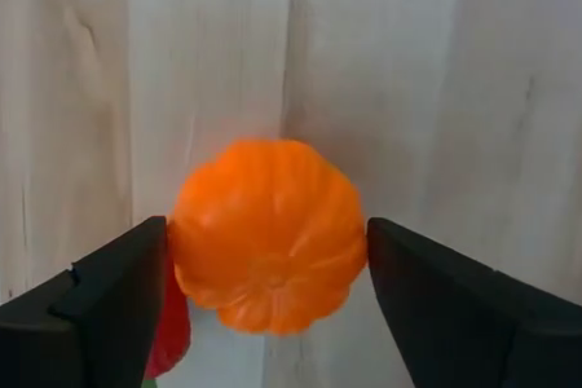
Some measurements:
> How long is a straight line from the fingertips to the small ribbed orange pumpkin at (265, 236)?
0.5 in
